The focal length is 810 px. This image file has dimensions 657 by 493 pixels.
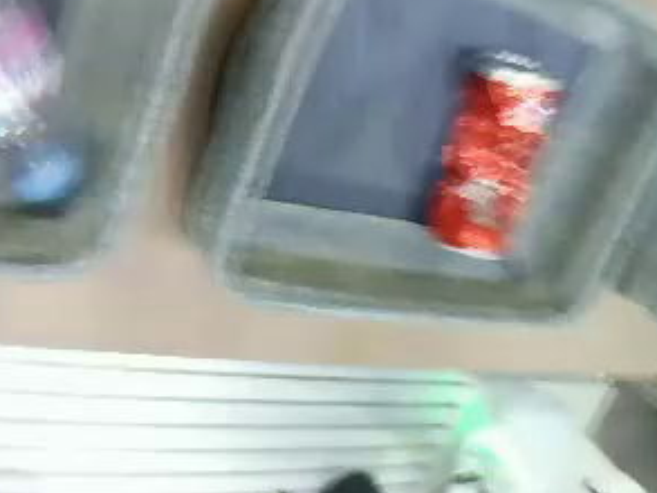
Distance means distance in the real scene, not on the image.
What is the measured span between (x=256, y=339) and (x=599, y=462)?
1.619 feet

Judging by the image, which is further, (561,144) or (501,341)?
(501,341)

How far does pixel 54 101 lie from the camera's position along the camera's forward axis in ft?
1.332

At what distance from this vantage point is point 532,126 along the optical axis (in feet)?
1.580

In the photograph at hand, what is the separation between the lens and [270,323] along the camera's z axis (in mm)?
549

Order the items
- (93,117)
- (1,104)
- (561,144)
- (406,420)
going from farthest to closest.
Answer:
(406,420), (561,144), (93,117), (1,104)

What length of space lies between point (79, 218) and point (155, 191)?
74 millimetres

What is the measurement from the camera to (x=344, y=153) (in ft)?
1.628

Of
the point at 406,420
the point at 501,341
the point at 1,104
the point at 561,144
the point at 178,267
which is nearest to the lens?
the point at 1,104

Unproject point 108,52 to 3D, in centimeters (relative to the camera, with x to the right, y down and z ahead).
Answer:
(-11.4, -9.8, 40.1)

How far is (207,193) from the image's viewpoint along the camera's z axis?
0.431 m

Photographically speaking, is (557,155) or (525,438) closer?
(557,155)

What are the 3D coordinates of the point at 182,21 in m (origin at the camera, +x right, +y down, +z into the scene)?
(-0.064, -0.095, 0.335)

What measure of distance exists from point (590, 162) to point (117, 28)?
33.6 cm

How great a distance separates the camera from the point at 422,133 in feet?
1.685

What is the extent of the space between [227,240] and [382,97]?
0.474ft

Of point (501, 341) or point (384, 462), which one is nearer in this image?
point (501, 341)

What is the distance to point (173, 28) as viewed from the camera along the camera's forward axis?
33.7cm

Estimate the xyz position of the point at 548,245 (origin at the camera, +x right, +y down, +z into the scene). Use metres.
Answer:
(0.159, -0.002, 0.577)

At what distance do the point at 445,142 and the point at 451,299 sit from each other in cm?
10.5

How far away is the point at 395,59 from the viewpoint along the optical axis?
476mm

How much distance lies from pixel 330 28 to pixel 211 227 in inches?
5.11

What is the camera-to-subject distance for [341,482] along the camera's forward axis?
0.873 m
